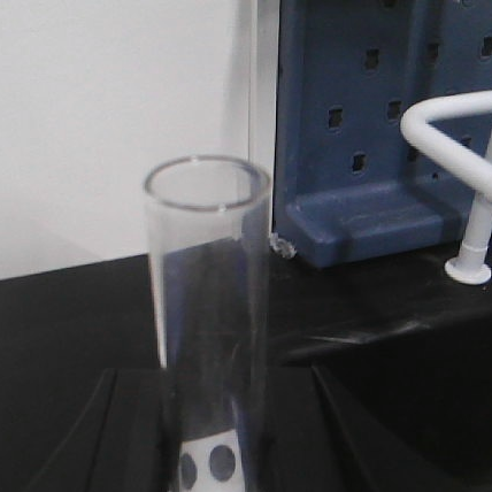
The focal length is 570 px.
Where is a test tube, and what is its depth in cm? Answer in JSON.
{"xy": [207, 209], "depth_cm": 8.5}
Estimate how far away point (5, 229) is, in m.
0.592
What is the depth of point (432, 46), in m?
0.588
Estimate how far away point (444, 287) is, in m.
0.581
